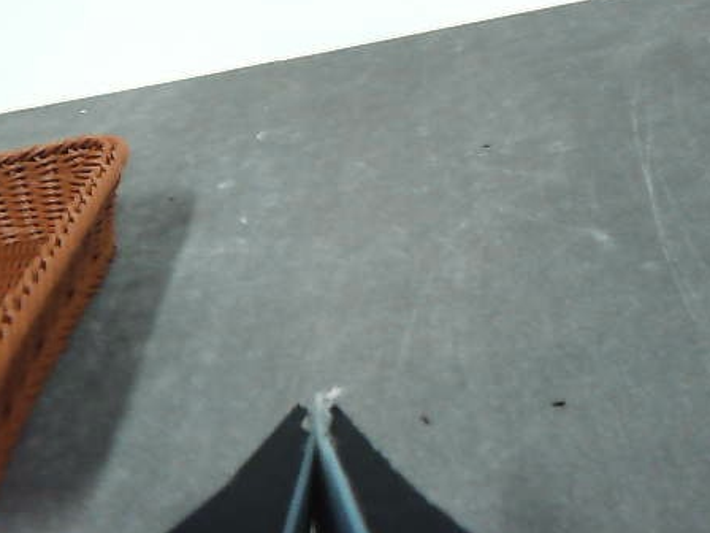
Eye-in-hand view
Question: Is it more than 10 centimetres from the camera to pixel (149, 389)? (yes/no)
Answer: Yes

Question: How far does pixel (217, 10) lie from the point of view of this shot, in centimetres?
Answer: Roughly 69.9 centimetres

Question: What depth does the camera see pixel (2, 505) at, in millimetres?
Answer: Roughly 286 millimetres

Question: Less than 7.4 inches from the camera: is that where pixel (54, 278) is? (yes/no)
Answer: No

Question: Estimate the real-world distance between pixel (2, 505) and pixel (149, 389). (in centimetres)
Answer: Roughly 7.7 centimetres

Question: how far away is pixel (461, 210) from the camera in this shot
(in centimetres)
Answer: Roughly 41.5 centimetres

